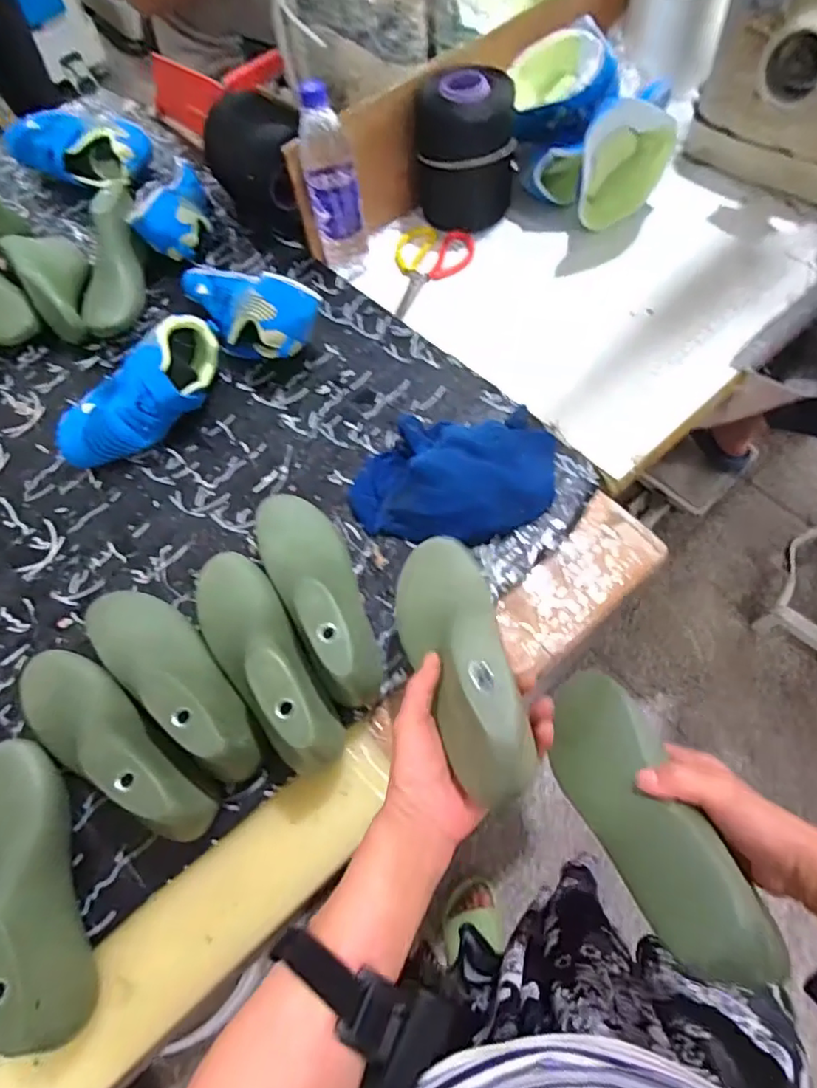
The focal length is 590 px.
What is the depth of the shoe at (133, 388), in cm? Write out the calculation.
Edge pixels: (69, 464), (211, 329)
Real span across the line of sight: about 23.3 cm
Span in pixels = sqrt((211 - 69)^2 + (464 - 329)^2) = 196 px
Distance = focal length * real span / span in pixels = 590 * 23.3 / 196 = 70.1 cm
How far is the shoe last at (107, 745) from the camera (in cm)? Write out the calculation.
Edge pixels: (28, 662), (201, 836)
Real span across the line of sight: about 21.3 cm
Span in pixels = sqrt((201 - 28)^2 + (836 - 662)^2) = 245 px
Distance = focal length * real span / span in pixels = 590 * 21.3 / 245 = 51.3 cm
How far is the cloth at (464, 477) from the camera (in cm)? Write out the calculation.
Edge pixels: (350, 487), (555, 476)
Real span across the line of sight: about 22.0 cm
Span in pixels = sqrt((555 - 350)^2 + (487 - 476)^2) = 205 px
Distance = focal length * real span / span in pixels = 590 * 22.0 / 205 = 63.3 cm
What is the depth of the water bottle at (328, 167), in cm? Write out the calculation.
Edge pixels: (305, 81), (354, 278)
Real span across the line of sight: about 26.4 cm
Span in pixels = sqrt((354 - 305)^2 + (278 - 81)^2) = 203 px
Distance = focal length * real span / span in pixels = 590 * 26.4 / 203 = 76.7 cm
